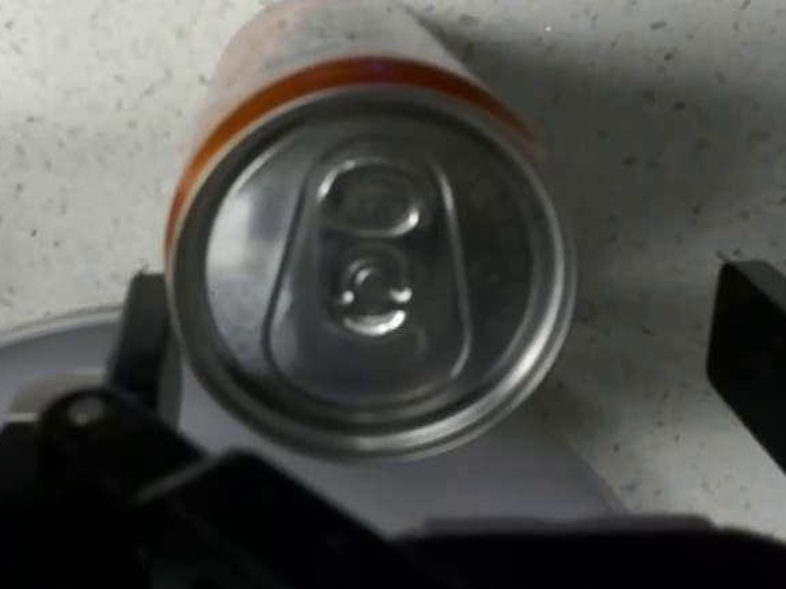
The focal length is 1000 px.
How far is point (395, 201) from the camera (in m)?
0.130
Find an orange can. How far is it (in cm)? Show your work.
Position in the image: (368, 244)
Opposite edges: (182, 172), (573, 297)
Size in pixels = √((573 − 182)² + (297 − 172)²) = 410 px
Actual size ≈ 5.5 cm
Distance from the camera = focal length × actual size ÷ size in pixels = 1000 × 5.5 ÷ 410 = 13.4 cm
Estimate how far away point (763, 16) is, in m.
0.225
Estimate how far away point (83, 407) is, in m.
0.116
